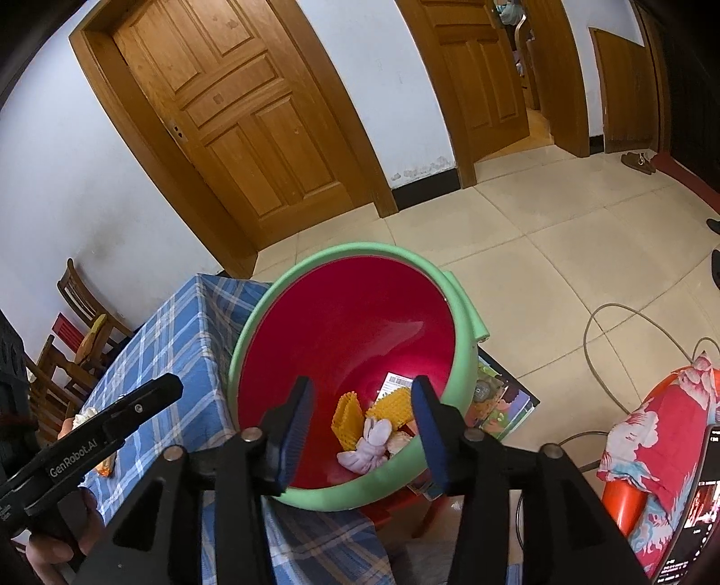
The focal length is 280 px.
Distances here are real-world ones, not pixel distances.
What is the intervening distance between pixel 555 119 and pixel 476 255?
1343 millimetres

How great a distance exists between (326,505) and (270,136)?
1.47 meters

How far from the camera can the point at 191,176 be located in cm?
112.6

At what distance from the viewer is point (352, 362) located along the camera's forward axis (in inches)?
16.19

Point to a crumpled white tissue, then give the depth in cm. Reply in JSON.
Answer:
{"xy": [368, 445], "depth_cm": 33.6}

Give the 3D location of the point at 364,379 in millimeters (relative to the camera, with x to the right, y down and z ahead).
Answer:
(6, 106, 437)

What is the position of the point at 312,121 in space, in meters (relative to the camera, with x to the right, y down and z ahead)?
(-0.236, -0.930, 1.091)

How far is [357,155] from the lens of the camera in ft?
3.51

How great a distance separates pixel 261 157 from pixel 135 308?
4.371ft

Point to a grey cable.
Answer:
(586, 342)

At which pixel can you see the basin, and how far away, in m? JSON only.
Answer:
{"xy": [342, 250], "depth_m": 0.279}

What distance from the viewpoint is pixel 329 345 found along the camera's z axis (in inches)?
14.60

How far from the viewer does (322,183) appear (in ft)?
4.46

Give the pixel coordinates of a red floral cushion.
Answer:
(661, 441)

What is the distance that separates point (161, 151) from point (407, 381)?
1452 mm

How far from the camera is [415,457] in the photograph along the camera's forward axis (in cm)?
13.7

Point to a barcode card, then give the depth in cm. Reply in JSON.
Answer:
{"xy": [396, 382], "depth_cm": 42.0}

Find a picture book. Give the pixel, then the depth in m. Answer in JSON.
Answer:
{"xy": [503, 405], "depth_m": 0.359}

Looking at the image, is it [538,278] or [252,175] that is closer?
[538,278]

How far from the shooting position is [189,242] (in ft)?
4.07

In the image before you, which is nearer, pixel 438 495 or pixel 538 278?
pixel 438 495

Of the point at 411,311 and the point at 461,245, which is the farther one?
the point at 461,245

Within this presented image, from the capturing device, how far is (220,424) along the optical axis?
192 mm
